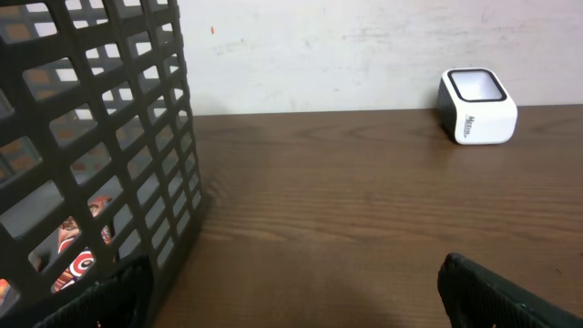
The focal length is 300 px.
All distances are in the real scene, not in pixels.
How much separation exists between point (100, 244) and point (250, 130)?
40.3cm

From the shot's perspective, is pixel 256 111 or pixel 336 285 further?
pixel 256 111

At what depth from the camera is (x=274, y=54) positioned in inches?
21.86

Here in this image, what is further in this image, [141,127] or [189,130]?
[189,130]

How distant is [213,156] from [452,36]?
459 mm

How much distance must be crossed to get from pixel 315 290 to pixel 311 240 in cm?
5.9

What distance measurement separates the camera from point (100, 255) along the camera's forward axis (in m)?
0.167

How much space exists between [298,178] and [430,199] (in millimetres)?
172

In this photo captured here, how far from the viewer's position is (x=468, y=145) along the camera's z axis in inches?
18.08

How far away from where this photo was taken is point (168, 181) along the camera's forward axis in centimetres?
24.1

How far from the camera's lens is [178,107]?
0.247m

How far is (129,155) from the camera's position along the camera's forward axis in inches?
7.41

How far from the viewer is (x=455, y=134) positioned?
0.453 meters

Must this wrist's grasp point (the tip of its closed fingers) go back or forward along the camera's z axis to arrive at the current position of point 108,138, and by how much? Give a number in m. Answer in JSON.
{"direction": "forward", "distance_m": 0.072}

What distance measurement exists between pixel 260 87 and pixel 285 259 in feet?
1.275

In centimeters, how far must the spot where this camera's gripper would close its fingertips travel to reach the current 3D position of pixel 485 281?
5.4

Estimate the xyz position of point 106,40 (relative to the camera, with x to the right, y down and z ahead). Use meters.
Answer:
(-0.101, -0.067, 0.157)

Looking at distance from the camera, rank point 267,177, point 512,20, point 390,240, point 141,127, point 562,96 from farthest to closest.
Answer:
point 562,96 → point 512,20 → point 267,177 → point 390,240 → point 141,127

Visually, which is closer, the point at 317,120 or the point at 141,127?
the point at 141,127

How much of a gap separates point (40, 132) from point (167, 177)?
4.63 inches

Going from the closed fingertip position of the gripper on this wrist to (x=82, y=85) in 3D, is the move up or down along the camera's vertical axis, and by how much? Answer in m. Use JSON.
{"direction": "up", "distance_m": 0.073}

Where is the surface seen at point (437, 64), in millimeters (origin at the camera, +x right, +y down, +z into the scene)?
(264, -184, 538)

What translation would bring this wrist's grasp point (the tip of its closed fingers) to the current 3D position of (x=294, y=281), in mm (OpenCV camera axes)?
(2, 76, 182)

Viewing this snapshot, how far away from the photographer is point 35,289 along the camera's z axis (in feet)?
0.420

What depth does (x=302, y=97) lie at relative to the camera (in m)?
0.595

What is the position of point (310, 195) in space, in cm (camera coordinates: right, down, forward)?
(2.1, 4.0, 38.3)

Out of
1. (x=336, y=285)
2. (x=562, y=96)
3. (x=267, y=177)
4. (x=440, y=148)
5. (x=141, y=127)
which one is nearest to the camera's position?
(x=141, y=127)
